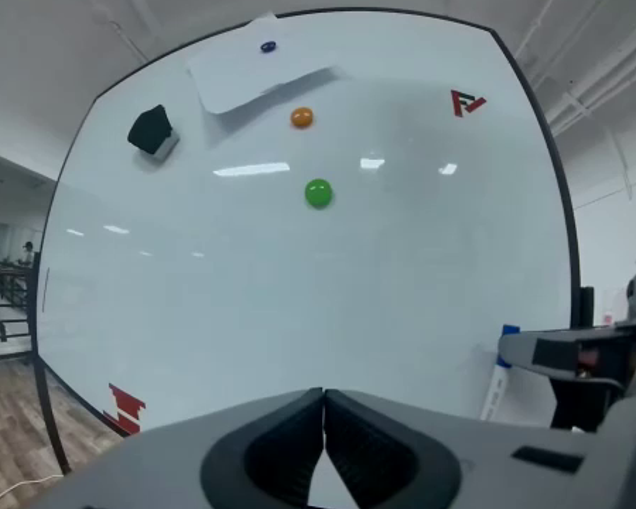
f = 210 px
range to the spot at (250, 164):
271 mm
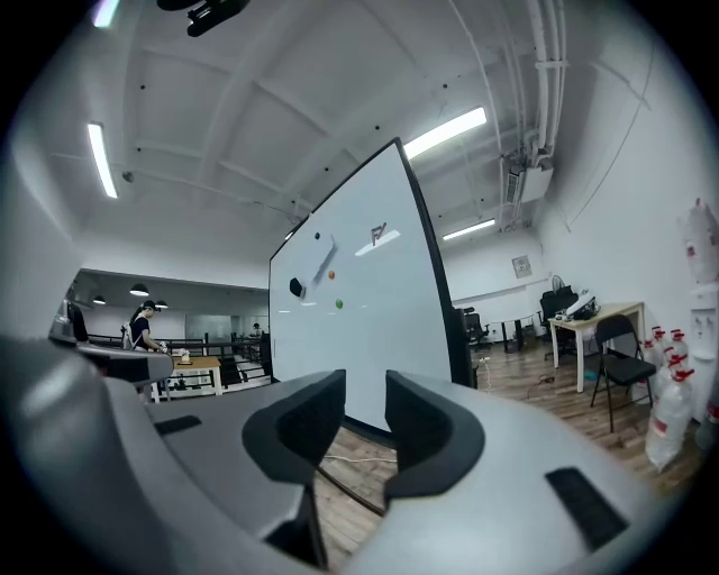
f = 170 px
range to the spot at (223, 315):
3643 mm
